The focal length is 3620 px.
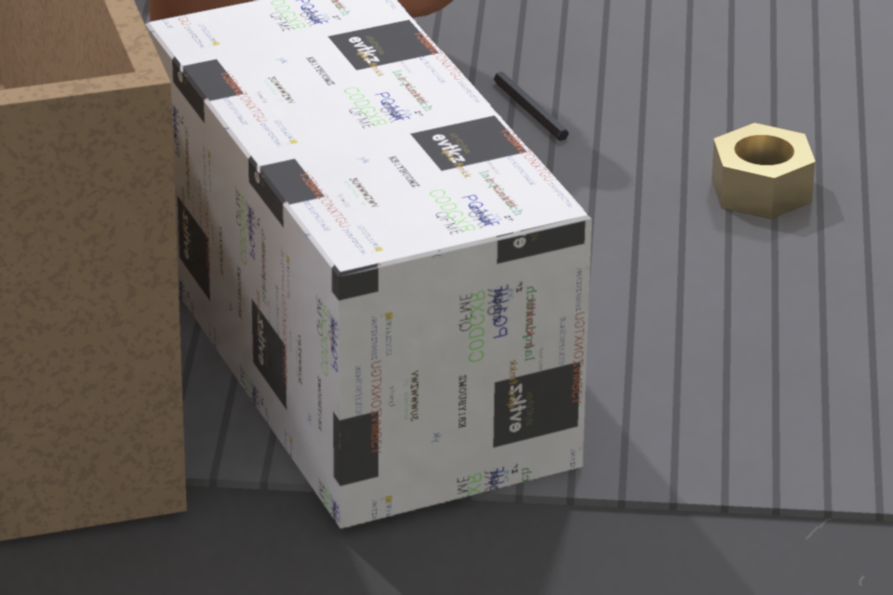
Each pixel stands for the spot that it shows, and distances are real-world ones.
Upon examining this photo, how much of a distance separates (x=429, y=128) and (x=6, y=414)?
4.99 inches

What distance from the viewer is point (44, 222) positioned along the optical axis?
826 millimetres

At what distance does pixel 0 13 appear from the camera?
103.0cm

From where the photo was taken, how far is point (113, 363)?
0.852 meters

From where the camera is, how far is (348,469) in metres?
0.865

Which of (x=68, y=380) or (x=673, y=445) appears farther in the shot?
(x=673, y=445)

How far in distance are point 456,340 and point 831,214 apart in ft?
0.581

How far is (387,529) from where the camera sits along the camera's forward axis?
0.879m

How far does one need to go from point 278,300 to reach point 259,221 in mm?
20

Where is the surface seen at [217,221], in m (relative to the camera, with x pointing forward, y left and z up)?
(0.913, 0.058, 0.019)

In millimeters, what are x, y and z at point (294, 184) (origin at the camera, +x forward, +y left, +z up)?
(867, 36, 27)

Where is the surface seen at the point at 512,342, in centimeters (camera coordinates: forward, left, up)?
(86.6, -1.6, -1.1)

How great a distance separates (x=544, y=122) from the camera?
1.034m

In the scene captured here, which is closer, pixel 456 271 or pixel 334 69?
pixel 456 271

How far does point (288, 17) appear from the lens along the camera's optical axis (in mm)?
936

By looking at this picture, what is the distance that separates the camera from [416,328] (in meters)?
0.852

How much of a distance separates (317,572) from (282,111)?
11.7cm

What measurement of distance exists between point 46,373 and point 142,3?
0.886ft

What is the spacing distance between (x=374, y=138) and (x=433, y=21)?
208 mm

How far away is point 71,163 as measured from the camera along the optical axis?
81.9 cm
